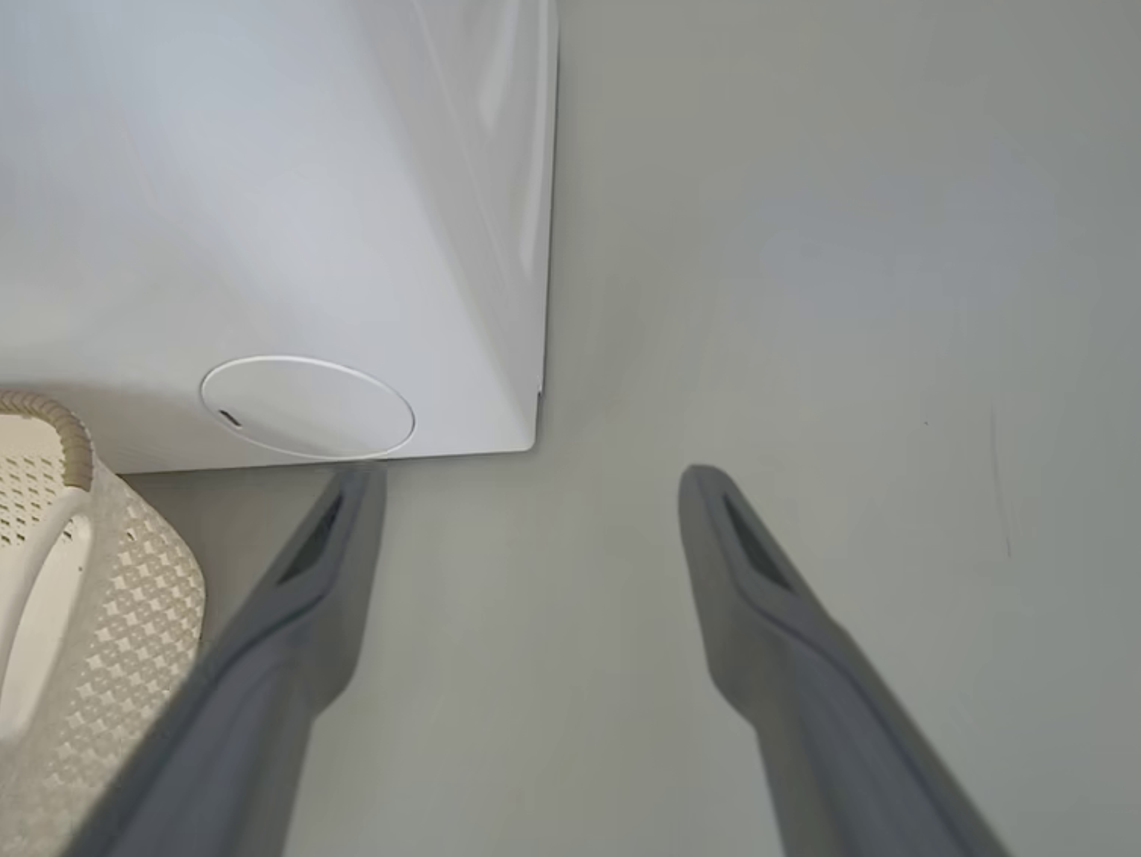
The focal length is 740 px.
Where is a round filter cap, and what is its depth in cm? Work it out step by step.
Pixel: (306, 406)
Edges: (200, 386), (412, 428)
Size in pixels = sqrt((412 - 200)**2 + (428 - 386)**2) = 216 px
Real size ~ 10.6 cm
Distance = focal length * real size / size in pixels = 740 * 10.6 / 216 = 36.3 cm
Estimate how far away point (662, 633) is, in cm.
35.8
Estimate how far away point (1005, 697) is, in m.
0.310
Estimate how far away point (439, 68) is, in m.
0.257
